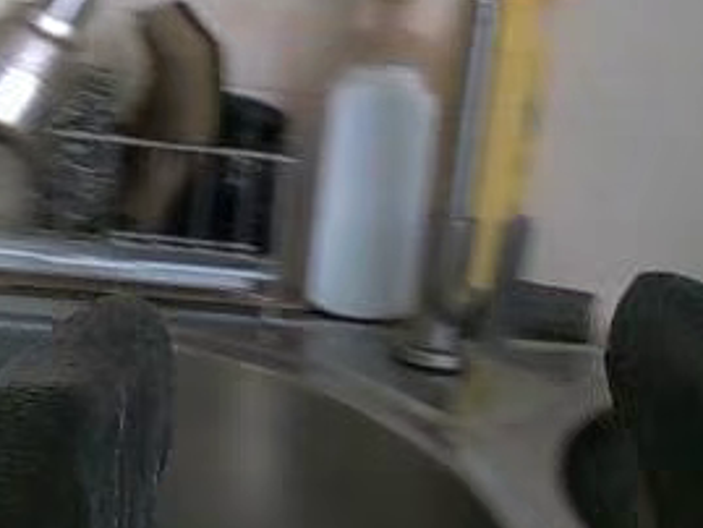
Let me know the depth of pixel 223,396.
Looks like 49.2 centimetres.
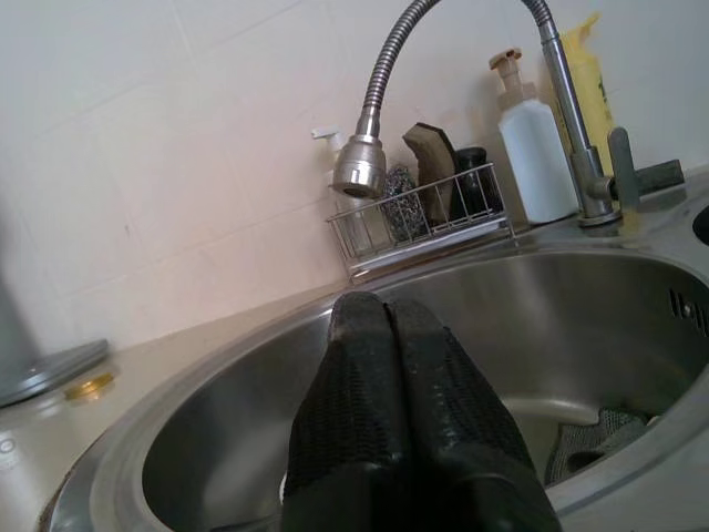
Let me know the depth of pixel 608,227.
Looks like 41.9 centimetres.
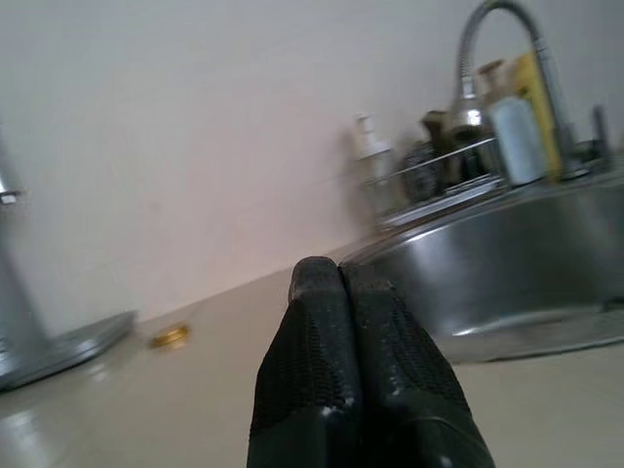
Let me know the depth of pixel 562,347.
Looks like 17.7 centimetres.
